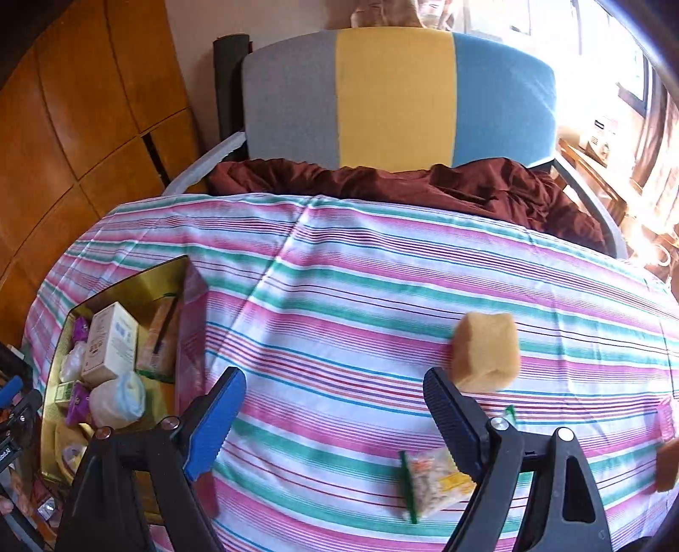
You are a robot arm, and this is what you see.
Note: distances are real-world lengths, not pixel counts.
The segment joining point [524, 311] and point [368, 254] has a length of 19.8 centimeters.
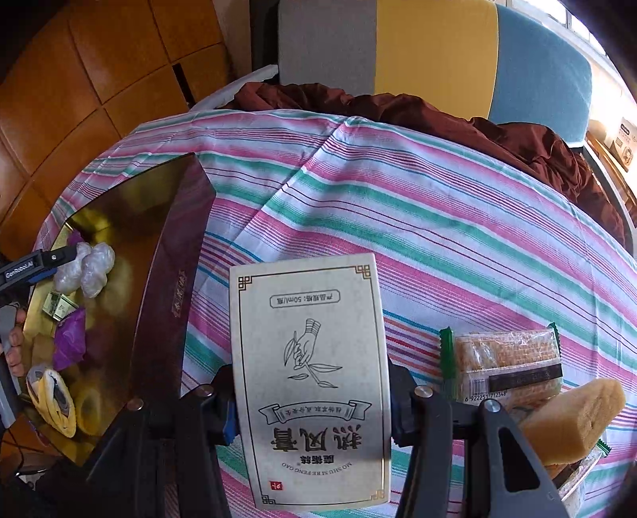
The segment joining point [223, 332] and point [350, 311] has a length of 11.6 centimeters.
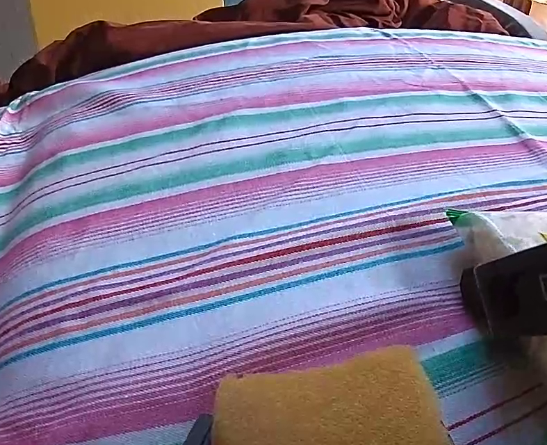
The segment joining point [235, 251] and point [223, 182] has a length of 4.9 centimeters.
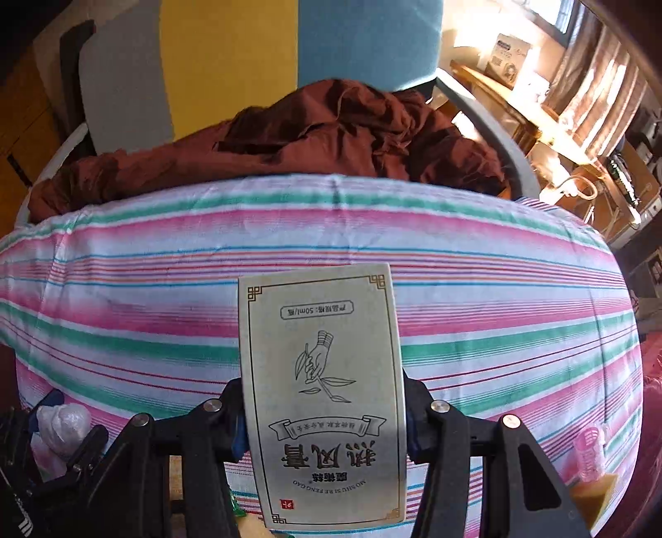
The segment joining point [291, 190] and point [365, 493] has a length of 22.3 centimeters.
